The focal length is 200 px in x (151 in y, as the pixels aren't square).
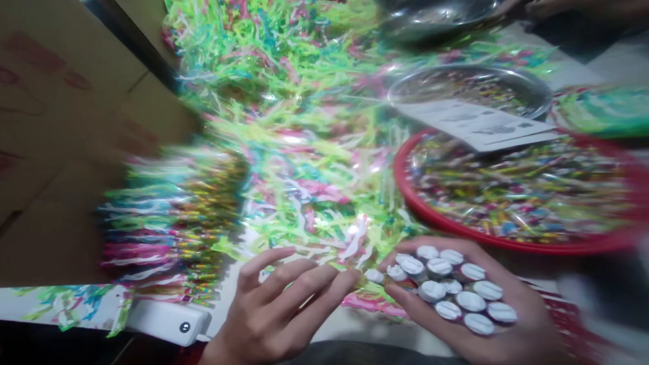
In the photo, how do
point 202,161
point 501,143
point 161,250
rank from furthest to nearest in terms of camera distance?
point 202,161
point 501,143
point 161,250

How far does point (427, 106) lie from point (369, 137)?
174mm

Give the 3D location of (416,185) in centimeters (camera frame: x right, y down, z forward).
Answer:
(17.1, 1.0, 42.0)

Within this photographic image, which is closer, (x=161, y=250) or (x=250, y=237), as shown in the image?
(x=161, y=250)

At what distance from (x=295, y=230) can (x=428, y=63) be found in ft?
2.629

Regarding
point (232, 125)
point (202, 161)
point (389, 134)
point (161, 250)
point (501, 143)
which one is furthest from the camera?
point (232, 125)

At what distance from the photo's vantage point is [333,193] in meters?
0.412

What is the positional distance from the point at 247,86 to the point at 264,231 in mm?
623

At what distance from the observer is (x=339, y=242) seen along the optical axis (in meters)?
0.384

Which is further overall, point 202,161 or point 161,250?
point 202,161

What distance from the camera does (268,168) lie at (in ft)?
1.705

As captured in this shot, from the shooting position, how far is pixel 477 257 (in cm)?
14.6

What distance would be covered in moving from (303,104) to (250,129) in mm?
187

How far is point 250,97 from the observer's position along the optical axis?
71.0 centimetres

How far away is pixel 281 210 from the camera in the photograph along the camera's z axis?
1.472 ft

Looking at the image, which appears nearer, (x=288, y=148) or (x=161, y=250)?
(x=161, y=250)

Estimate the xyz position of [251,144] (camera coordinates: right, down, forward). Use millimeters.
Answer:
(-223, -151, 605)

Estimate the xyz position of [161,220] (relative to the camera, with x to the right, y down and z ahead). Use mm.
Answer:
(-329, 101, 357)

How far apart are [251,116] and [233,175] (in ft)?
1.112

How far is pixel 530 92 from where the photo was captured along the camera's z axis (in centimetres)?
58.1

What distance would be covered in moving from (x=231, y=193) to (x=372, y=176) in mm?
339

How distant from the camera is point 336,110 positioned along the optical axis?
1.915 feet

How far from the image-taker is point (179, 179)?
1.307ft
